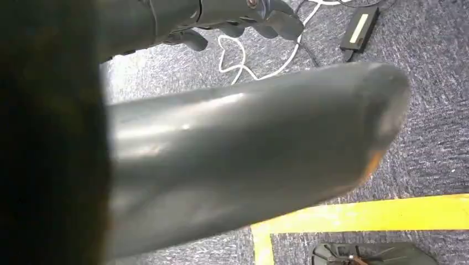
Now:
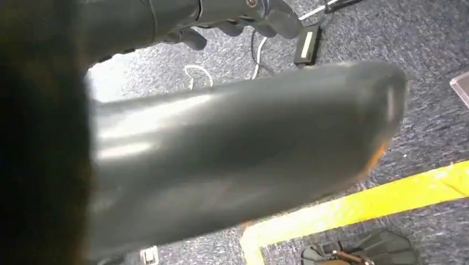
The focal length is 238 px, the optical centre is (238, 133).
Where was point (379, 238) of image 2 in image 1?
[403, 253]
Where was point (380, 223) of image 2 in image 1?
[407, 237]
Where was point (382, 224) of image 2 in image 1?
[409, 238]
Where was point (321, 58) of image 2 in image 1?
[372, 46]
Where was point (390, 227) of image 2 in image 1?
[417, 243]
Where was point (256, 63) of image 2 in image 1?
[296, 43]
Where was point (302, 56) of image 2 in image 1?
[351, 41]
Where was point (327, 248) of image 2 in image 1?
[342, 249]
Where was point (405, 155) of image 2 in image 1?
[453, 170]
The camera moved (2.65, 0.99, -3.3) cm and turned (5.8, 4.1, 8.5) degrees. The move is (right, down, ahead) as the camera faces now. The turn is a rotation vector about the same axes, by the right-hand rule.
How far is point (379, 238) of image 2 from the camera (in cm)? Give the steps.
Same point in image 1: (403, 253)
Lens distortion: small
Without the rotation = (403, 253) rotated by (-5.8, -4.1, -8.5) degrees = (404, 253)
Disparity in x = 404 − 379 = 25 px
Pixels from centre = 404 − 238 = 166 px
Depth = (focal length × move right − pixels from centre × move ahead) / disparity = (238 × 2.65 − 166 × (-3.3)) / 25 = (630.7 − (-547.8)) / 25 = 1178.5 / 25 = 47.1 cm
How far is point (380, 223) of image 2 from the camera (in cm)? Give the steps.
Same point in image 1: (407, 237)
Lens distortion: small
Without the rotation = (407, 237) rotated by (-5.8, -4.1, -8.5) degrees = (404, 236)
Disparity in x = 404 − 380 = 24 px
Pixels from centre = 404 − 238 = 166 px
Depth = (focal length × move right − pixels from centre × move ahead) / disparity = (238 × 2.65 − 166 × (-3.3)) / 24 = (630.7 − (-547.8)) / 24 = 1178.5 / 24 = 49.1 cm
